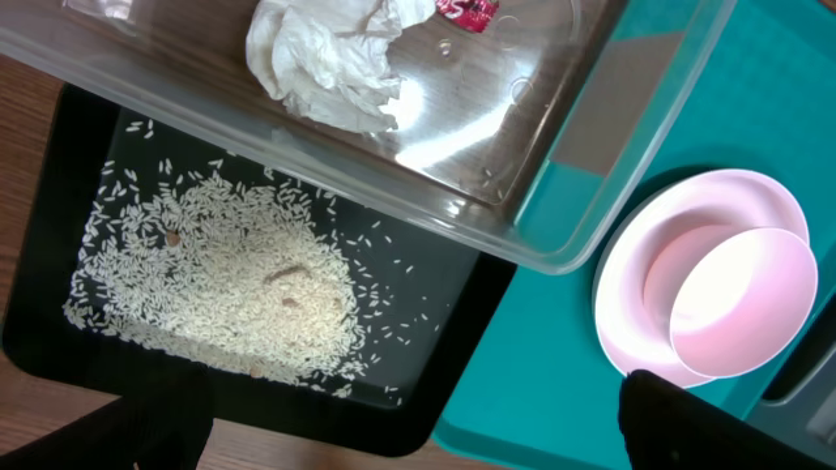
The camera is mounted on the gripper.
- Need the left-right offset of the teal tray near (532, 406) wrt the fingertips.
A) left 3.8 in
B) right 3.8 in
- B) right 3.8 in
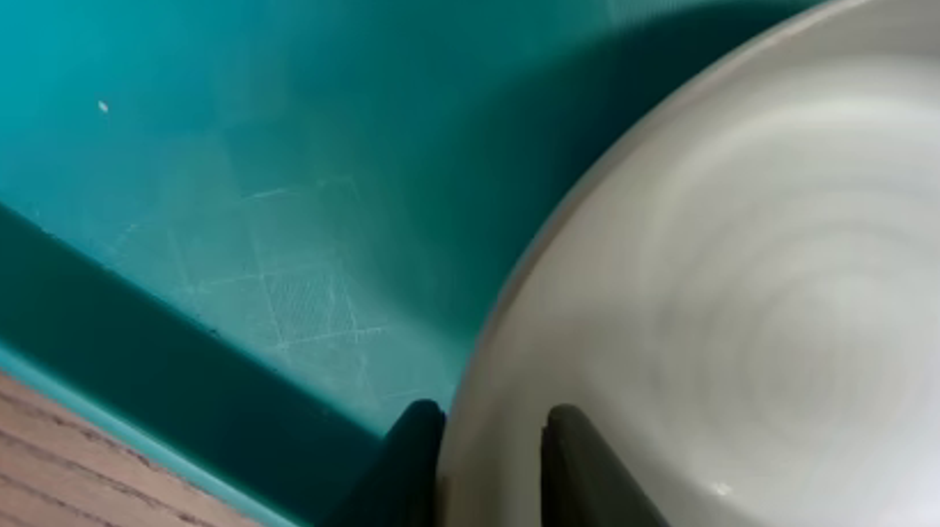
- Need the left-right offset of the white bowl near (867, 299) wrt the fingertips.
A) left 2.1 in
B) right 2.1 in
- B) right 2.1 in
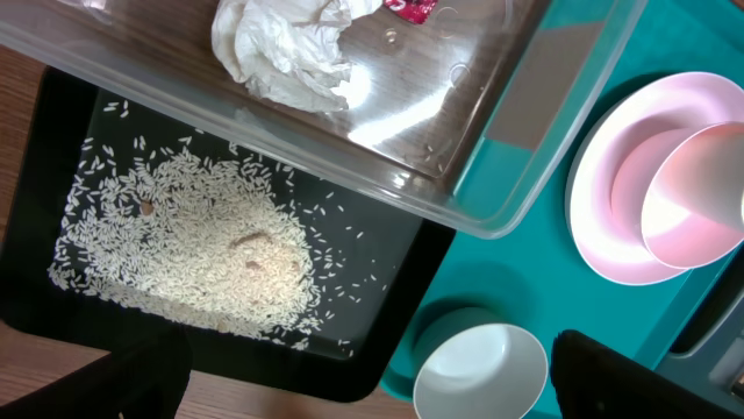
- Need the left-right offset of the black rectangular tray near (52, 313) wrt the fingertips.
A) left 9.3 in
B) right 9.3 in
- A) left 9.3 in
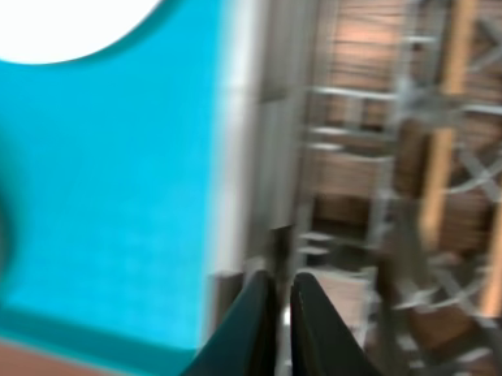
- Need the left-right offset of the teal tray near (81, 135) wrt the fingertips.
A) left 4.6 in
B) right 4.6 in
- A) left 4.6 in
